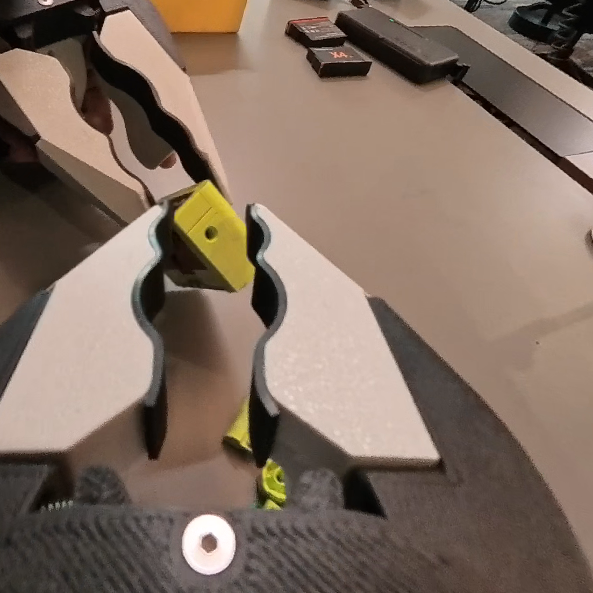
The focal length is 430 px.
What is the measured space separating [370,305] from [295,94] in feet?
1.122

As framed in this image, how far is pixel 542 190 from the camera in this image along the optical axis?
1.268 feet

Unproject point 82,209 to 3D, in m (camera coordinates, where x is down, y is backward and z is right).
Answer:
(-0.054, -0.243, -0.132)

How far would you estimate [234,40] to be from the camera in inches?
16.48

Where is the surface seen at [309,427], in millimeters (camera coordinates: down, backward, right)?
(20, -71, 1)

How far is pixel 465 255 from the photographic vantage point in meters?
0.315

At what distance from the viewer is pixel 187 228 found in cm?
15.8

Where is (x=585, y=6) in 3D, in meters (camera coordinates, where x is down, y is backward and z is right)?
(-0.959, -1.517, 0.918)

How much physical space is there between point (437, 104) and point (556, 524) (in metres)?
0.439

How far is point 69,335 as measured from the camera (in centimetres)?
7.7

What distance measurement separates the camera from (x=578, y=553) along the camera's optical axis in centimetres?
6.5

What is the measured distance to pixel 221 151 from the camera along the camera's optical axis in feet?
1.015

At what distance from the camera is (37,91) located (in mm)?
145

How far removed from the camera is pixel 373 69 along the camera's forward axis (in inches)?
17.70
